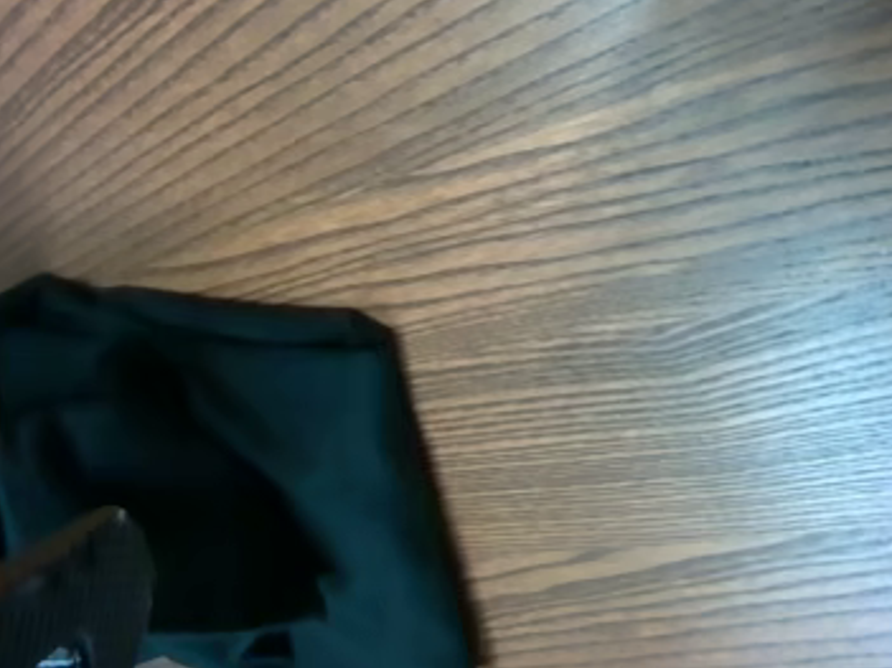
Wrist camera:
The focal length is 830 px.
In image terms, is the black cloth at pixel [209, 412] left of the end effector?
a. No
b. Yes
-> b
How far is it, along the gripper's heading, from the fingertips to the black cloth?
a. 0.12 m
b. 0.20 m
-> b
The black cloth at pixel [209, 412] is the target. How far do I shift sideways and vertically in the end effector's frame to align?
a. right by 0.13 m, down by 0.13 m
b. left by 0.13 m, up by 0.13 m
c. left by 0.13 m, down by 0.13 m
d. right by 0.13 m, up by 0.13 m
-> c
